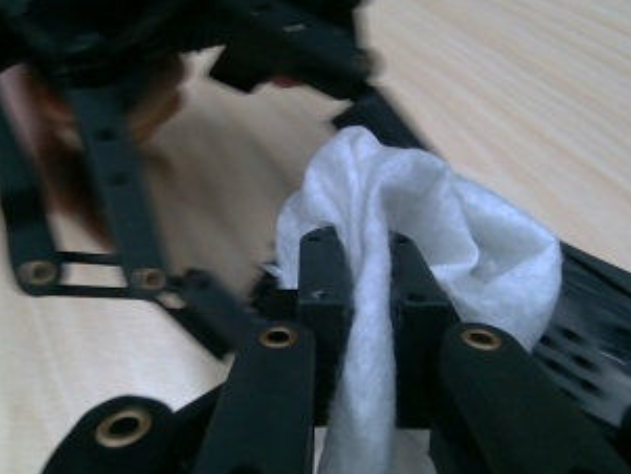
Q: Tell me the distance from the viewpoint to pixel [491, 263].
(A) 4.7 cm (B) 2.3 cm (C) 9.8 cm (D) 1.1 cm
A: (C) 9.8 cm
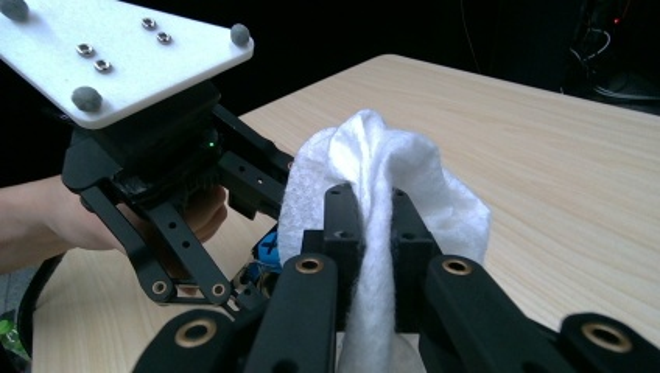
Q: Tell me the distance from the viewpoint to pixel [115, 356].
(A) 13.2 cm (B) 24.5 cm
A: (B) 24.5 cm
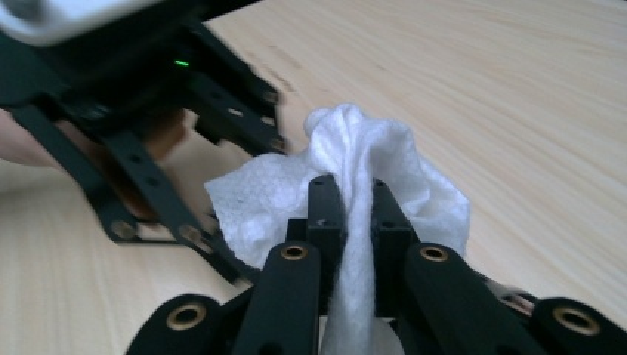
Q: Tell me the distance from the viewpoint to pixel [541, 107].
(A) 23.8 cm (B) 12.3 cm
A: (A) 23.8 cm
